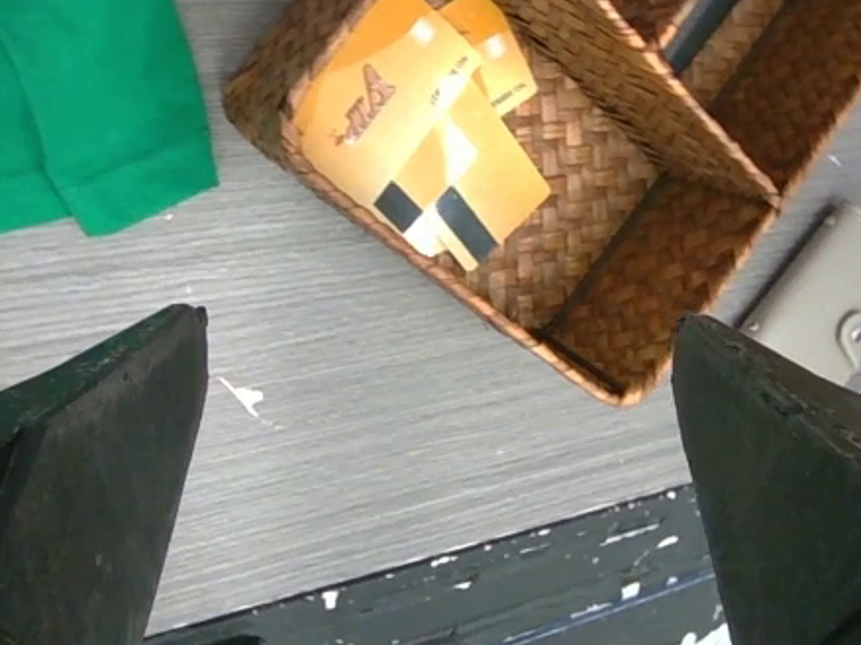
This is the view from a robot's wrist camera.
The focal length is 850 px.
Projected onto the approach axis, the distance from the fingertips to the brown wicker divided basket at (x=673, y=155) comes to 18.2 centimetres.
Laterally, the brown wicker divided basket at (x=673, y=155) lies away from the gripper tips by 10.2 centimetres to the right.
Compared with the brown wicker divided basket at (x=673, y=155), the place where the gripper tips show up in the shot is lower.
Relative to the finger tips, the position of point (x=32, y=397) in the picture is lower.
